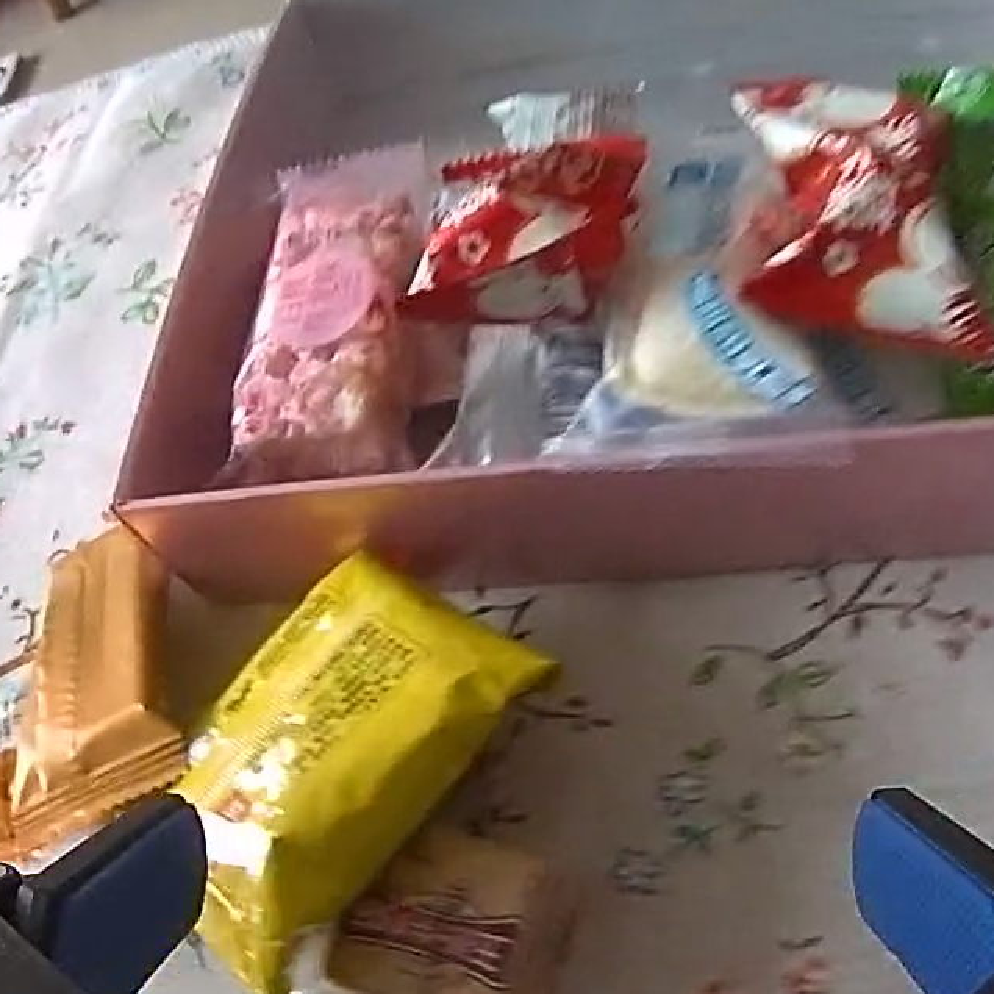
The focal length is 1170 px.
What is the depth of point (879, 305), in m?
0.214
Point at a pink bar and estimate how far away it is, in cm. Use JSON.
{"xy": [332, 325], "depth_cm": 25.0}
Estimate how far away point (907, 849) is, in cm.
11.1
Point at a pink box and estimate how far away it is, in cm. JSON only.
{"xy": [688, 529], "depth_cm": 23.0}
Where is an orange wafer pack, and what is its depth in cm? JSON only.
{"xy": [102, 685], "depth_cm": 23.0}
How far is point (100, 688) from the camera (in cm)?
22.9
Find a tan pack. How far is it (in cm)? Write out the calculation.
Position in the image: (461, 919)
Endpoints: (363, 895), (558, 963)
Apparent span = √((558 - 363)² + (963 - 895)²) = 207 px
Physical span ≈ 3.7 cm
Depth = focal length · physical span / apparent span = 1170 · 3.7 / 207 = 20.9 cm
